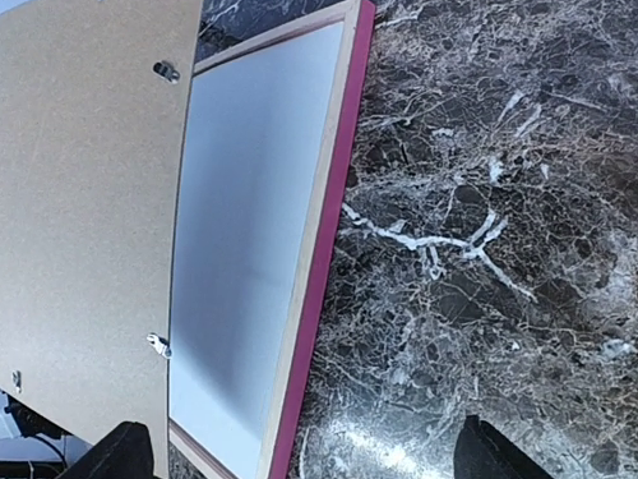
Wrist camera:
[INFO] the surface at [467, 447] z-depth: 9 cm
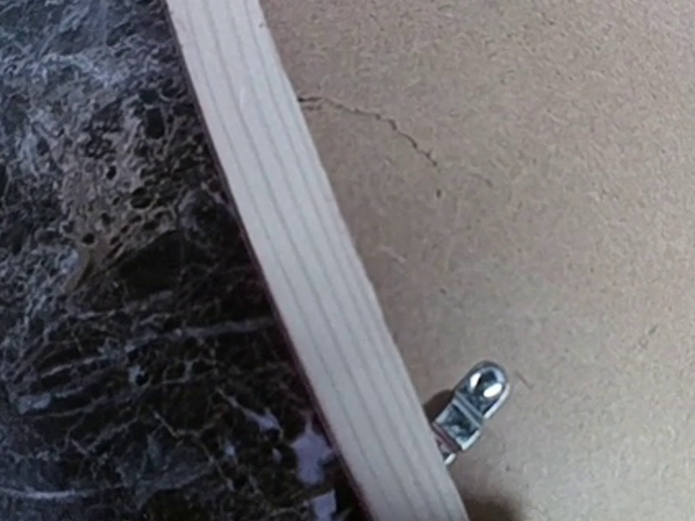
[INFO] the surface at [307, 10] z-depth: 10 cm
